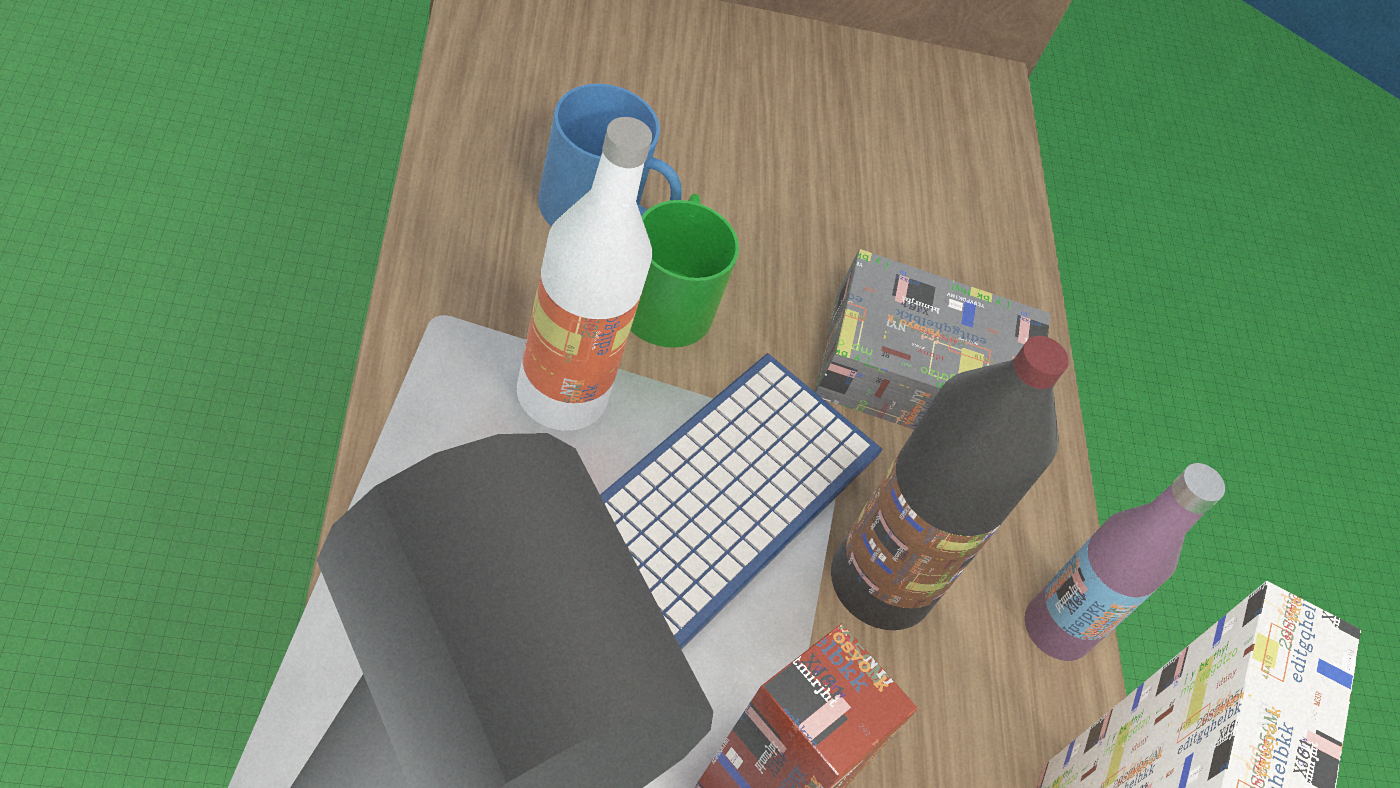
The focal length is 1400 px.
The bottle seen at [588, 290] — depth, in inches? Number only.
39
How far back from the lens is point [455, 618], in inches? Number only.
18
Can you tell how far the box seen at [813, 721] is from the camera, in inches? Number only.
33
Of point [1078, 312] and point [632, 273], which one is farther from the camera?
point [1078, 312]
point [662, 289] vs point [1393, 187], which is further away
point [1393, 187]
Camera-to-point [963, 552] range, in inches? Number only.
39
